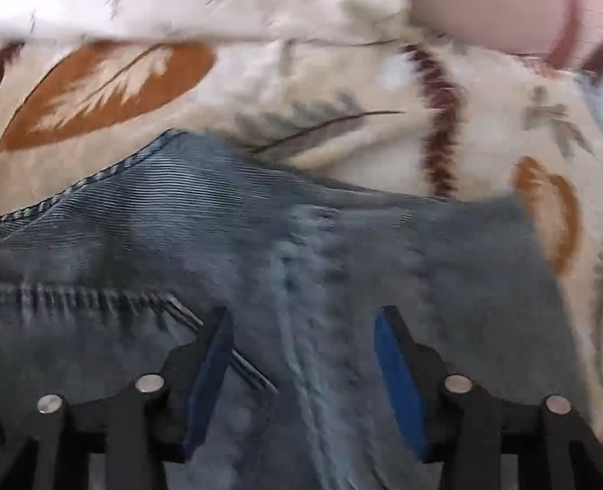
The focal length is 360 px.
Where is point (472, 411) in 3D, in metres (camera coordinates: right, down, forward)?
(0.037, 0.037, 0.066)

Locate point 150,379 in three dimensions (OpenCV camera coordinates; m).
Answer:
(-0.036, 0.033, 0.076)

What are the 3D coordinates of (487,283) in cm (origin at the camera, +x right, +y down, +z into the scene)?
(10.0, 2.2, 17.3)

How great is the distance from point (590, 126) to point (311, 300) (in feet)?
1.732

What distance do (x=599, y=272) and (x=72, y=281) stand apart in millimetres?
393

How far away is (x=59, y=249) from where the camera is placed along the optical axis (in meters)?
0.119

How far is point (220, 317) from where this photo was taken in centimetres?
10.5

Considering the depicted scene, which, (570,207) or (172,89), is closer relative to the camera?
(172,89)

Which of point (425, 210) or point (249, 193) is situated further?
point (425, 210)

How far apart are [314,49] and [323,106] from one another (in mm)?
69

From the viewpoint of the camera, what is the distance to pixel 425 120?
0.825 feet

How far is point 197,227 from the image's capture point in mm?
147

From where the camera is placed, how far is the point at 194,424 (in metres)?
0.070

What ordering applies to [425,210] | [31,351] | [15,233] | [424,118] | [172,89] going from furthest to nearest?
1. [424,118]
2. [172,89]
3. [425,210]
4. [15,233]
5. [31,351]

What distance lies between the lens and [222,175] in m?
0.151

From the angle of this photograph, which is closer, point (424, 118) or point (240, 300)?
point (240, 300)

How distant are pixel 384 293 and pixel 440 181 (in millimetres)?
116

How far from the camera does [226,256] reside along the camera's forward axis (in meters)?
0.150

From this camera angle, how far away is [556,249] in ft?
0.791

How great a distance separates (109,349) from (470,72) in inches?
15.96

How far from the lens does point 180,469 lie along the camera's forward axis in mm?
110

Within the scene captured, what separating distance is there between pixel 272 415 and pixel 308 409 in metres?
0.015

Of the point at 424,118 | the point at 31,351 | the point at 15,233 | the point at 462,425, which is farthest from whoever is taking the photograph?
the point at 424,118
